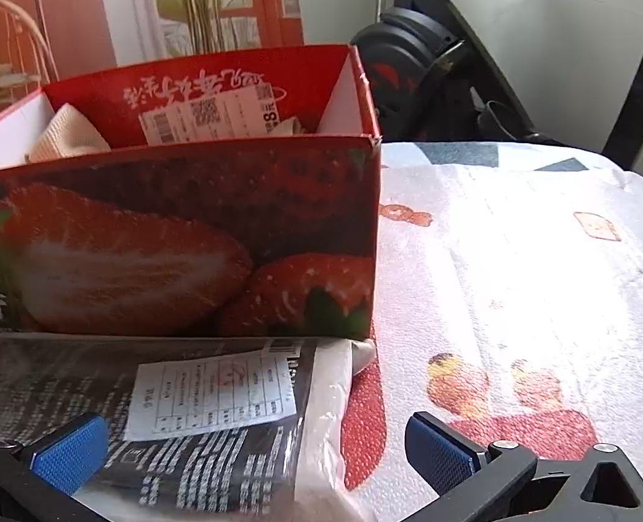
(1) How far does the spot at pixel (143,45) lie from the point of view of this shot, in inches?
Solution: That's 29.2 inches.
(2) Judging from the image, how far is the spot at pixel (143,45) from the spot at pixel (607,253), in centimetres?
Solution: roughly 79.5 centimetres
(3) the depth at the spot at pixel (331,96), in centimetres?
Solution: I'd estimate 39.2 centimetres.
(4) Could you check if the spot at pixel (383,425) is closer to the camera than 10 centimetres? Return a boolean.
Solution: false
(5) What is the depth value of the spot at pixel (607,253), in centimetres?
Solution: Around 33.8 centimetres.
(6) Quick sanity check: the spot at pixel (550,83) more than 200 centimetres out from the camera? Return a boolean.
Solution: false
